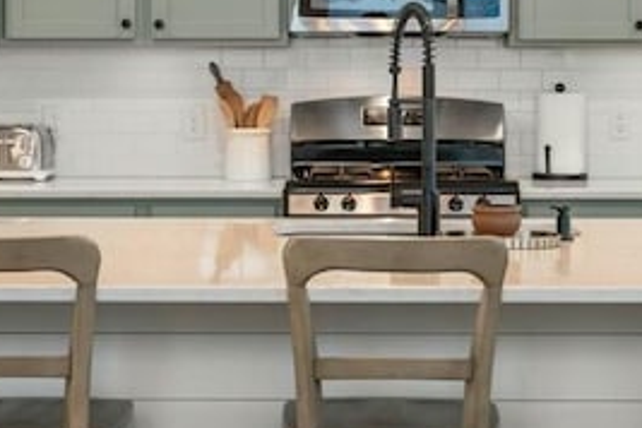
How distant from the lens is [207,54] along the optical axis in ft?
18.4

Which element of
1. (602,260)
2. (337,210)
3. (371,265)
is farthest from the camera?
(337,210)

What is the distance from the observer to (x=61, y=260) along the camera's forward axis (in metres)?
2.51

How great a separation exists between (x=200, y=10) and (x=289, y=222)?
190 centimetres

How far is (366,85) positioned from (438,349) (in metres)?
2.70

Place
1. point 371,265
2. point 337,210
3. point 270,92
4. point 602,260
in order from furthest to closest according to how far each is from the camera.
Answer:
1. point 270,92
2. point 337,210
3. point 602,260
4. point 371,265

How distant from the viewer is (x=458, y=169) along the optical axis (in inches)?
203

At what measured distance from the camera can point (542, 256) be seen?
119 inches

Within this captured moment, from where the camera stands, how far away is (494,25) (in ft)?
16.9

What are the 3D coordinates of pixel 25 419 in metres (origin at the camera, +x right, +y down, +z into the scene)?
(-0.54, 0.38, 2.75)

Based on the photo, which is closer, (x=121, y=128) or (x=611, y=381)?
(x=611, y=381)

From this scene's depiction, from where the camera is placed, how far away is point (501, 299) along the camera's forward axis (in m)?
2.53

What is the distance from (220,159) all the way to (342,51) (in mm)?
628

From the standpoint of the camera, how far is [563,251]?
310 cm

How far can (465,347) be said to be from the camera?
299 centimetres

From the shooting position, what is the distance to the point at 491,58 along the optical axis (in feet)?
18.2

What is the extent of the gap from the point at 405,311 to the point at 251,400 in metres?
0.37

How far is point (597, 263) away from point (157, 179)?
9.51ft

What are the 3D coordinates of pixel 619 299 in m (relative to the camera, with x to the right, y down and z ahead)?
(0.53, 0.15, 2.59)

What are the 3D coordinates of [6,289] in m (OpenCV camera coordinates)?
(-0.56, 0.13, 2.66)

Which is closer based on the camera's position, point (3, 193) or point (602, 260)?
point (602, 260)

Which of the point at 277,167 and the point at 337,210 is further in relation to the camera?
the point at 277,167

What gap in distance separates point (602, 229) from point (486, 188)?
0.78 m
